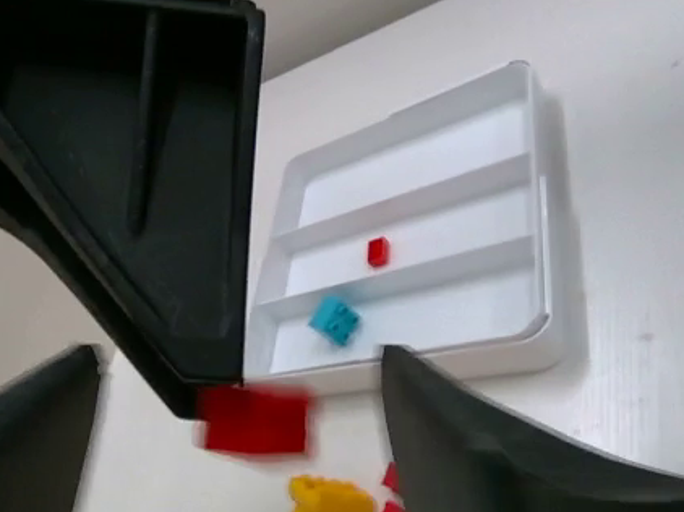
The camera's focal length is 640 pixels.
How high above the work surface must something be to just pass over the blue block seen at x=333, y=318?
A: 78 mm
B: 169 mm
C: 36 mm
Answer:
C: 36 mm
